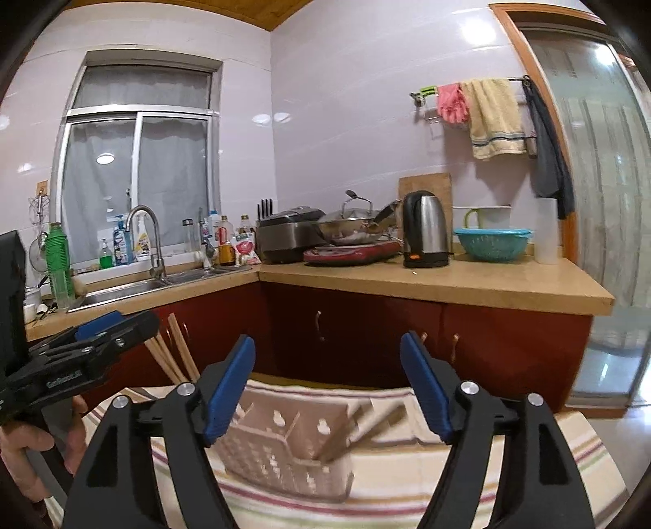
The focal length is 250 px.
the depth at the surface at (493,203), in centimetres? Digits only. 82.1
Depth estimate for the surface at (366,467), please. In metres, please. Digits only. 0.269
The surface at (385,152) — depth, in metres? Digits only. 1.101
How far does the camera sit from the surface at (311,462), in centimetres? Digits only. 19.7
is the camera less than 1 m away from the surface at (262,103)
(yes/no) no
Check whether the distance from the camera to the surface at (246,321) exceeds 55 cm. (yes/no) yes
